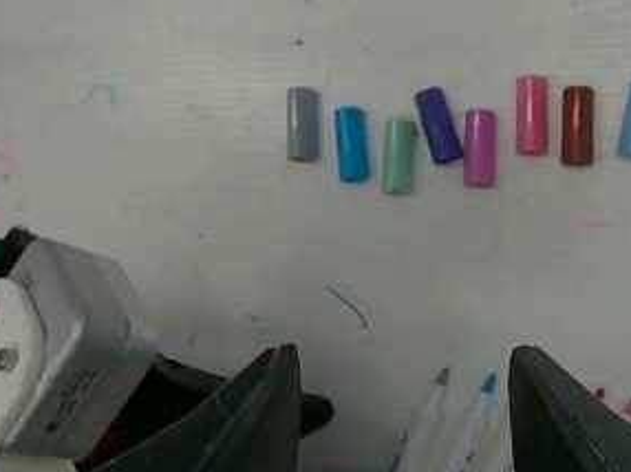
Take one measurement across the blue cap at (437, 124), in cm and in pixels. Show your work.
Real span ≈ 3.1 cm
Edges: (426, 88), (449, 160)
Apparent span = √((449 − 426)² + (160 − 88)²) = 76 px
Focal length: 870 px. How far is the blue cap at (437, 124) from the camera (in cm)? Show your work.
Distance = focal length × real span ÷ apparent span = 870 × 3.1 ÷ 76 = 35.5 cm
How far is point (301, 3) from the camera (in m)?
0.375
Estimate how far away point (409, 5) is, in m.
0.363
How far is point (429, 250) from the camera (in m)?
0.360
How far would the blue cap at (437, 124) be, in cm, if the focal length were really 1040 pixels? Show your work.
Distance = focal length × real span ÷ apparent span = 1040 × 3.1 ÷ 76 = 42.4 cm
